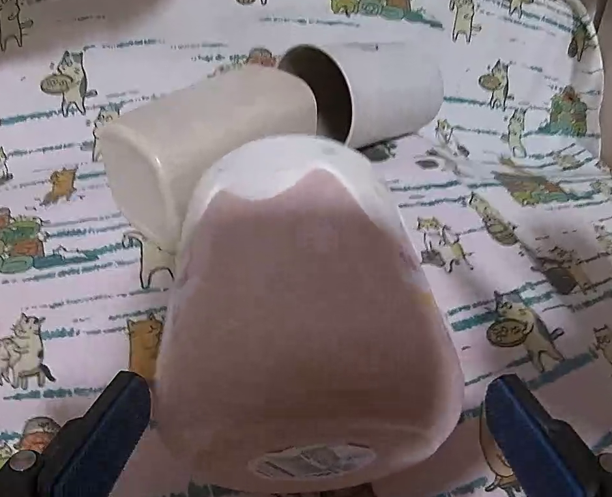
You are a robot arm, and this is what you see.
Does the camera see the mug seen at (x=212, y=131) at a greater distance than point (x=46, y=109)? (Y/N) N.
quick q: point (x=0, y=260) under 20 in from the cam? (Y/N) Y.
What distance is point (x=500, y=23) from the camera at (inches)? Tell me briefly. From the viewpoint of this photo, point (x=500, y=23) is 13 in away.
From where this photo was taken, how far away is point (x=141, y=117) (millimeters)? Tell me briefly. In this image, the depth of point (x=141, y=117) is roughly 168 mm.
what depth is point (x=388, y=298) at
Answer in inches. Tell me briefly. Point (x=388, y=298) sits 3 in from the camera.
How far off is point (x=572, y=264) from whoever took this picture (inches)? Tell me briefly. Seen from the camera, point (x=572, y=264) lies at a depth of 9 in.
